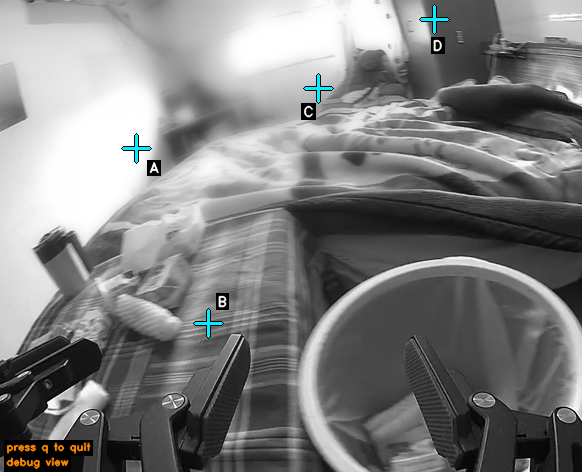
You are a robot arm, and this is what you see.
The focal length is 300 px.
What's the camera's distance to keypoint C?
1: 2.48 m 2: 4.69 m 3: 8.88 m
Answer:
1
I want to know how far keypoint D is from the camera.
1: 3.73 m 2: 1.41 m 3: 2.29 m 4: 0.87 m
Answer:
2
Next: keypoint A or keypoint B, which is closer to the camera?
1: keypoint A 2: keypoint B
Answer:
2
